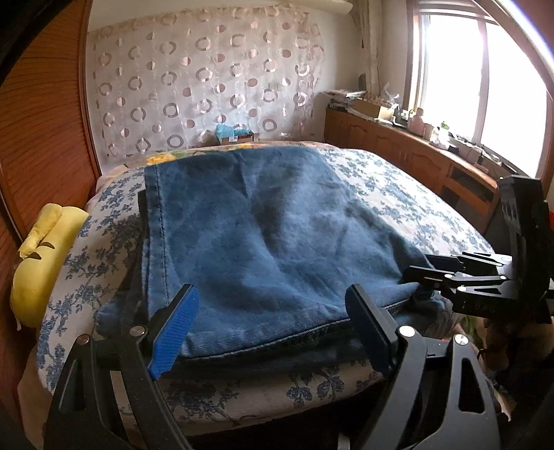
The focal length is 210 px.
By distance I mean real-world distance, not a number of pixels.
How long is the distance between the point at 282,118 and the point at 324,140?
554 millimetres

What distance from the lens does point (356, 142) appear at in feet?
5.732

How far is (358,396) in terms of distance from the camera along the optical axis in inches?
4.68

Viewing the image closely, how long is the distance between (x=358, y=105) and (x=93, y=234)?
209.8 cm

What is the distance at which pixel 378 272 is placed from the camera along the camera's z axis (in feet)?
0.578

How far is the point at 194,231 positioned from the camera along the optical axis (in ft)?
0.617

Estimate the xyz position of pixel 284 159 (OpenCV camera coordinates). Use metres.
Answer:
(0.016, -0.092, 0.264)

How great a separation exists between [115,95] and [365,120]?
89.37 inches

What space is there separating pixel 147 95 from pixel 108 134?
53.7 cm

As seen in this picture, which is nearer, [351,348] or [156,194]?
[351,348]

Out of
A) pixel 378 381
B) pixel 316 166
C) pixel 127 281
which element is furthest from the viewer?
pixel 316 166

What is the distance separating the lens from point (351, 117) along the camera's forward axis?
1699 mm

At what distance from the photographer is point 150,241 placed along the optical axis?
0.542 feet

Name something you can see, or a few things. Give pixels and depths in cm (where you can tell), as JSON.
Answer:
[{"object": "small box", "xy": [237, 138], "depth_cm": 177.5}, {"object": "yellow pillow", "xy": [41, 263]}, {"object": "wooden cabinet", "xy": [416, 156], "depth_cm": 119.9}, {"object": "wooden wardrobe", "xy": [41, 132]}]

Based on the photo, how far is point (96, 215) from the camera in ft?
0.869

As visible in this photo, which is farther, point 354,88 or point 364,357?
point 354,88

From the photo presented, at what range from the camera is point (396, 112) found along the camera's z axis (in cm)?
147.3

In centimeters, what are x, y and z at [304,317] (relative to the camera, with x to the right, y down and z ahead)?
(1.9, 5.1, 11.9)
